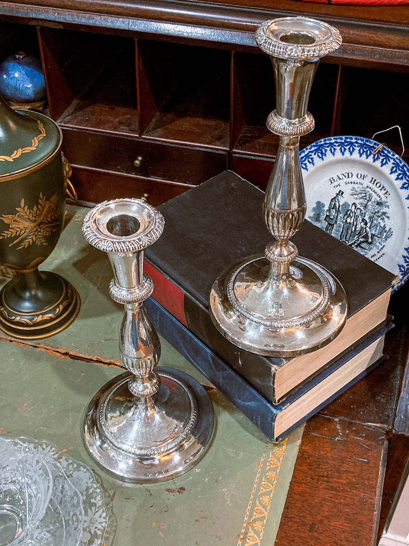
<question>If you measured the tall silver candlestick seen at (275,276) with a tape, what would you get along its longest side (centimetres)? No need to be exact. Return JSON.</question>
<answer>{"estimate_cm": 29}</answer>
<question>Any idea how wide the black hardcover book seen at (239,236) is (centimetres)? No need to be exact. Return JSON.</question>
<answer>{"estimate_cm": 15}</answer>
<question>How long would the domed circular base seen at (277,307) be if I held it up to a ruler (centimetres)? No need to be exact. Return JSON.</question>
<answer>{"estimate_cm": 12}</answer>
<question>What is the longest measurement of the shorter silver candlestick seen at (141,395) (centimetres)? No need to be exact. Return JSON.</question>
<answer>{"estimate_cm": 25}</answer>
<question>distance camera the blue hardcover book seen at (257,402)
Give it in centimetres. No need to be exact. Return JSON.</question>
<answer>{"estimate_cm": 83}</answer>
